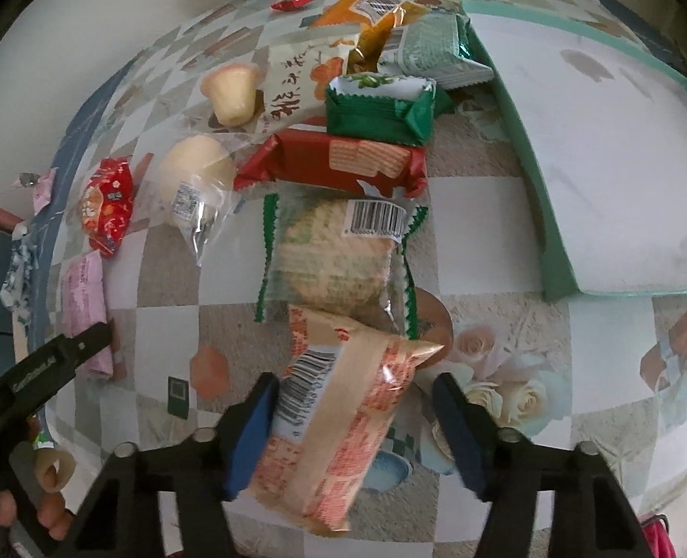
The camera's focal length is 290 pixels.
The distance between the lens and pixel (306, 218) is 10.8 centimeters.
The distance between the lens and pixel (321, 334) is 9.3 centimeters.
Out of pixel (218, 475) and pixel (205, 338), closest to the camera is pixel (218, 475).
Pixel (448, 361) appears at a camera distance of 10.6 centimeters.
